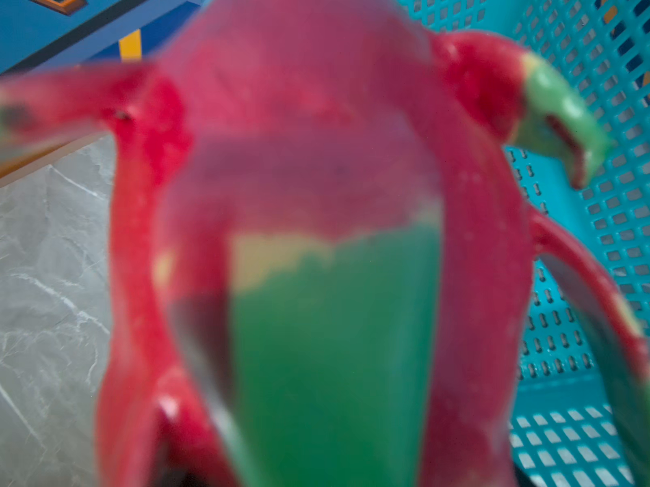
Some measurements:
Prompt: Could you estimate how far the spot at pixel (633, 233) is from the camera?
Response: ~15.7 cm

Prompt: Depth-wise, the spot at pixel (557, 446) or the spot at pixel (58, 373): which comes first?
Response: the spot at pixel (557, 446)

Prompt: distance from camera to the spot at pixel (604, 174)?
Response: ~16.7 cm

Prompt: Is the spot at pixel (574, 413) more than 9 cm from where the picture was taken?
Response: yep

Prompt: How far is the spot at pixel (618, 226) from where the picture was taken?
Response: ~16.6 cm

